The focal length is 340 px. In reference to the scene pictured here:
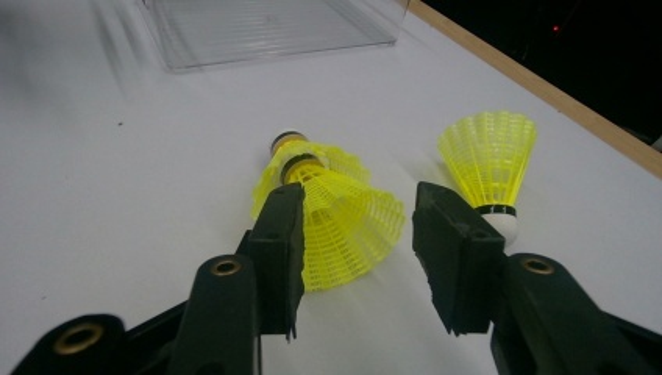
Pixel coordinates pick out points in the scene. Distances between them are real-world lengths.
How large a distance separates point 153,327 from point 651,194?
378mm

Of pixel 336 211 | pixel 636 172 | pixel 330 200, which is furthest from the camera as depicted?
pixel 636 172

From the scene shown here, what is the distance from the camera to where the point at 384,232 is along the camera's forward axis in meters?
0.19

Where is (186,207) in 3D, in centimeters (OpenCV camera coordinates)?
(-8.5, 1.2, 19.9)

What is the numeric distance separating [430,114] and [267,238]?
26.9 cm

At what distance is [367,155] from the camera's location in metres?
0.26

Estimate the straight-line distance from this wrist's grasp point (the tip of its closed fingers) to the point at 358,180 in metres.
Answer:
0.07

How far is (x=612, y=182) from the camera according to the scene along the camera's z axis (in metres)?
0.29

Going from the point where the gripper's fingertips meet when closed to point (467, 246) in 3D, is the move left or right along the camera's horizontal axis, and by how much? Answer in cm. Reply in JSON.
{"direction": "right", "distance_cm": 2.0}

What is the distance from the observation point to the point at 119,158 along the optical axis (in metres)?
0.21

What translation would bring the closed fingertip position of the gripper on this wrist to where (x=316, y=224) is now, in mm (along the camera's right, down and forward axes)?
(-17, 14, 82)

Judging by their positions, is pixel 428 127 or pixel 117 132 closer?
pixel 117 132

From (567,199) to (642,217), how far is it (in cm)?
6.1

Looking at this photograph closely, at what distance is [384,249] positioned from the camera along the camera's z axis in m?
0.19

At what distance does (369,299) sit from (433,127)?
176 mm

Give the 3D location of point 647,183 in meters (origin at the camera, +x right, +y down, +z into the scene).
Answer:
(0.278, -0.003, 0.296)

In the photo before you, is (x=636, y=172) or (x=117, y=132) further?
(x=636, y=172)

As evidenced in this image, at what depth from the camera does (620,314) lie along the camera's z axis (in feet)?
0.66

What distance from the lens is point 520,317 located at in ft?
0.20

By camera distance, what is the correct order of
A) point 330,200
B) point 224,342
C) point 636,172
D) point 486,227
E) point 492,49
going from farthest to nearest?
point 492,49 → point 636,172 → point 330,200 → point 486,227 → point 224,342

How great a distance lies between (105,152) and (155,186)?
0.149 feet

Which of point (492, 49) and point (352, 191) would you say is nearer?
point (352, 191)

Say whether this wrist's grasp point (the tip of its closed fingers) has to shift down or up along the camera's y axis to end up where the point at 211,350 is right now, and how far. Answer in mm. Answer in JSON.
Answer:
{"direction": "down", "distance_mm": 17}

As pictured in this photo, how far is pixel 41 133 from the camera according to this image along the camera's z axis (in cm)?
21.7

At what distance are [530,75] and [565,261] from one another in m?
0.31

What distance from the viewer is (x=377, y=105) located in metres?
0.30

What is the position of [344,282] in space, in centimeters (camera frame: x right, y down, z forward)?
(0.7, 5.1, 18.3)
